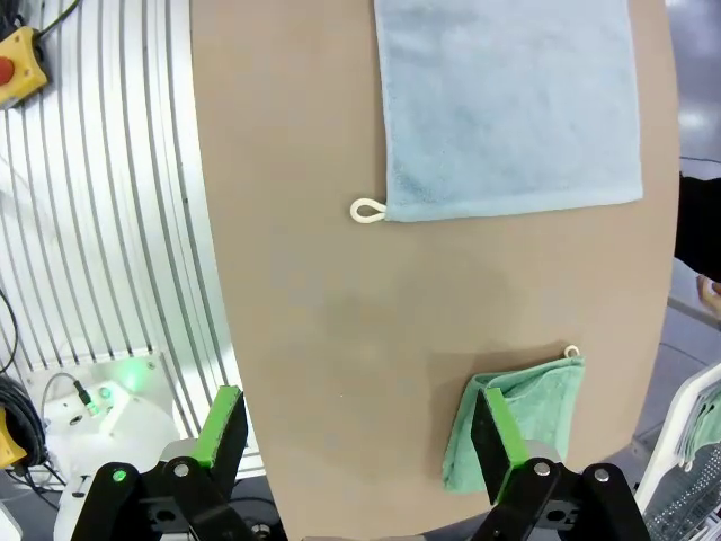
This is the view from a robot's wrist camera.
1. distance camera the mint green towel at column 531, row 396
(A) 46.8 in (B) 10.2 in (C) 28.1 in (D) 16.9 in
(D) 16.9 in
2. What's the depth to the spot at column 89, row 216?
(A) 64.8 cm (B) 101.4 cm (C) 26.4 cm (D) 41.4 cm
(D) 41.4 cm
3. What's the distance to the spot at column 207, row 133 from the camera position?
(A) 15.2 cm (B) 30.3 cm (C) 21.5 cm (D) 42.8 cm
(B) 30.3 cm
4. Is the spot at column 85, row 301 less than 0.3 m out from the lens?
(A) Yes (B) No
(B) No
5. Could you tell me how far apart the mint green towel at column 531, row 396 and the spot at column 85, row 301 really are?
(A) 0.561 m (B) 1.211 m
(A) 0.561 m
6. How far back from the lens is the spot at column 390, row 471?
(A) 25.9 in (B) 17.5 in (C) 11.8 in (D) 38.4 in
(B) 17.5 in
